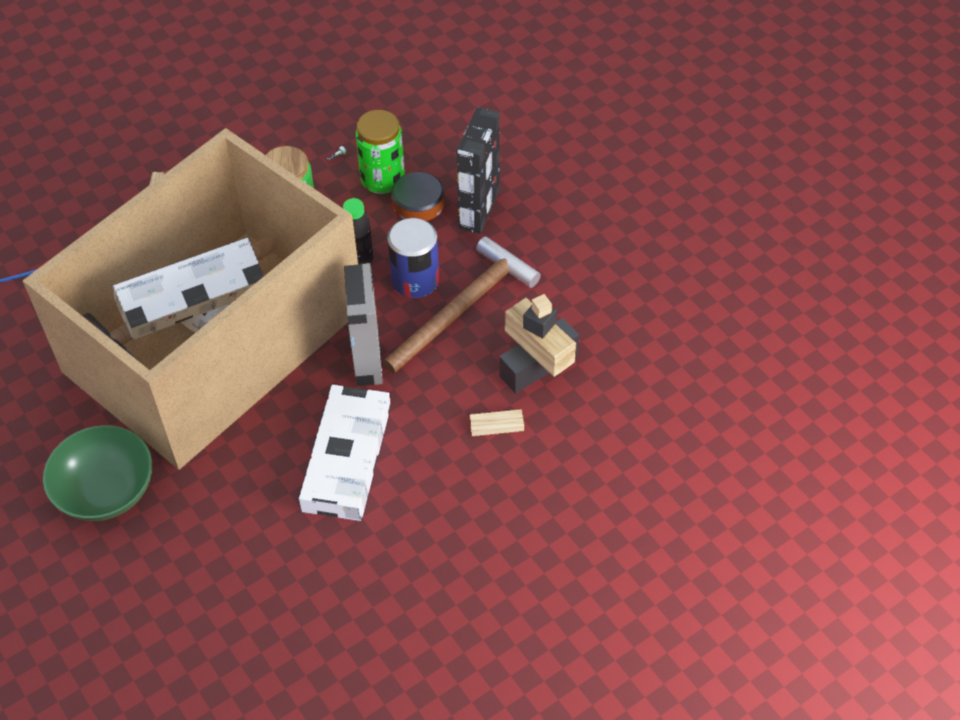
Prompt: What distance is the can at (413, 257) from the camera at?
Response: 2.15 metres.

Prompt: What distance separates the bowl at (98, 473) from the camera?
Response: 2.05 metres.

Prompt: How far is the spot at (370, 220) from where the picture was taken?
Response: 2.33 metres.

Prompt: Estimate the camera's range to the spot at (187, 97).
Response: 2.49 metres.

